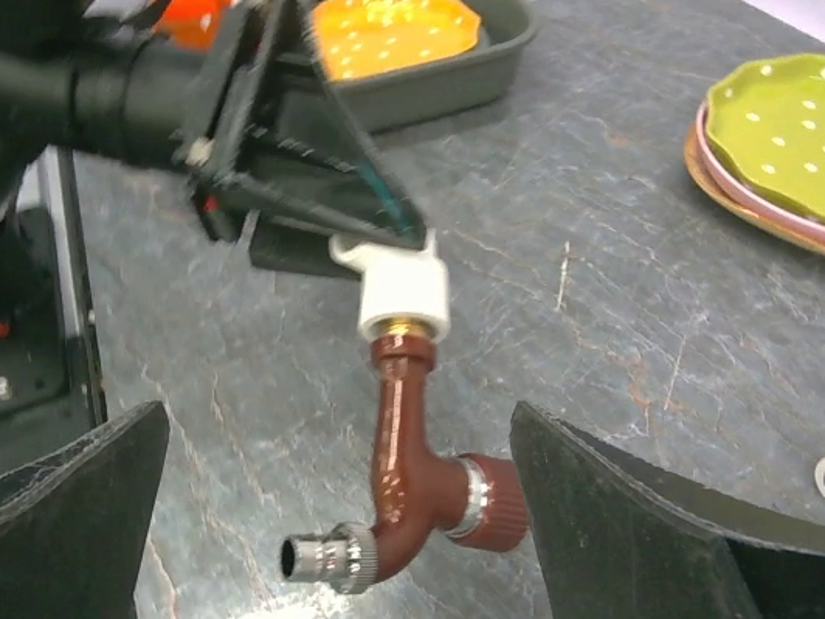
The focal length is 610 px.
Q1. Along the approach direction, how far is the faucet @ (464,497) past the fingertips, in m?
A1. 0.016 m

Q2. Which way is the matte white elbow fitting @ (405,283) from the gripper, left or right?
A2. right

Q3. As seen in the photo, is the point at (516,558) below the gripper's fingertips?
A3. yes

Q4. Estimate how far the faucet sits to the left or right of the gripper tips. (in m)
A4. right: 0.045 m

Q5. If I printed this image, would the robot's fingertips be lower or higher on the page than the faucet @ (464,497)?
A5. higher

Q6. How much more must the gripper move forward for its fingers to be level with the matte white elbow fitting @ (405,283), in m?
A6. 0.091 m

